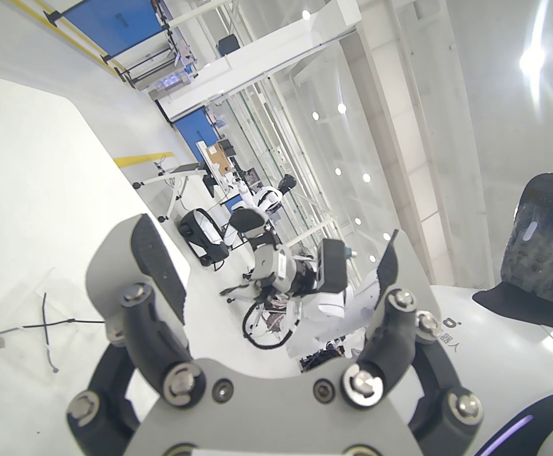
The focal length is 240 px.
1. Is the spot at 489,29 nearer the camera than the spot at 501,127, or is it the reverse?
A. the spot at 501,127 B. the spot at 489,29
B.
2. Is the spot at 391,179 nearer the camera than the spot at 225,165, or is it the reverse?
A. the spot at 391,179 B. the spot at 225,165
B.
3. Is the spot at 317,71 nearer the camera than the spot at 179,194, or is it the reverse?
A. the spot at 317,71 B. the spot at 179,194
B.
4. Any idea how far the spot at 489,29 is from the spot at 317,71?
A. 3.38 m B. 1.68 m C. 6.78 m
A.
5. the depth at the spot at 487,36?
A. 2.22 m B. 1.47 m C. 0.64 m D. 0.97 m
A.
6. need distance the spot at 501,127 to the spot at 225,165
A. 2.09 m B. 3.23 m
B.
